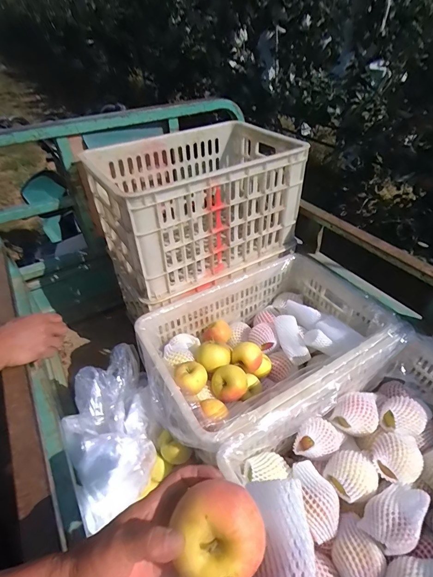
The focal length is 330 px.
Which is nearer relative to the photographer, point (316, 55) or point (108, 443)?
point (108, 443)

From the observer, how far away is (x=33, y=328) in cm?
55.9

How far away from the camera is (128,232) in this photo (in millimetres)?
712

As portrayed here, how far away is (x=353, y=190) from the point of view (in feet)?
6.743

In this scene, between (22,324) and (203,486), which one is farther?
(22,324)

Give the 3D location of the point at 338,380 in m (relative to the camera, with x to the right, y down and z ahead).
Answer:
(0.243, 0.182, 0.657)

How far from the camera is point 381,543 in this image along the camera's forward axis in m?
0.507

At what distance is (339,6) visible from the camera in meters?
1.902

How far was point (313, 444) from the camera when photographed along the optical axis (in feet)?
2.047

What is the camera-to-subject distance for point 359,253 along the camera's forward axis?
1.622 m

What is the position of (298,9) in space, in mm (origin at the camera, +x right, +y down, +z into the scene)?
(519, -1765, 2090)

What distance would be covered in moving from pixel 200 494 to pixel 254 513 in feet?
0.152

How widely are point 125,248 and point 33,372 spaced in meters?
0.349

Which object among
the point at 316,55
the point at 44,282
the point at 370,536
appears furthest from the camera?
the point at 316,55

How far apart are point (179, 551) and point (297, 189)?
0.832m

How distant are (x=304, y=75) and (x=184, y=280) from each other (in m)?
2.043

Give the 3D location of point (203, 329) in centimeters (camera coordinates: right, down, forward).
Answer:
(-3.5, 11.5, 92.0)

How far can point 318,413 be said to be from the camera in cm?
67.5

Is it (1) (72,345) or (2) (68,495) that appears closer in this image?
(2) (68,495)

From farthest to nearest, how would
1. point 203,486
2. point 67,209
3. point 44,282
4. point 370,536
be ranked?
point 67,209
point 44,282
point 370,536
point 203,486

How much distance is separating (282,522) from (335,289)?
0.699 meters

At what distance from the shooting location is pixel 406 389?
755 millimetres

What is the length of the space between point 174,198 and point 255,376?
43.0 cm
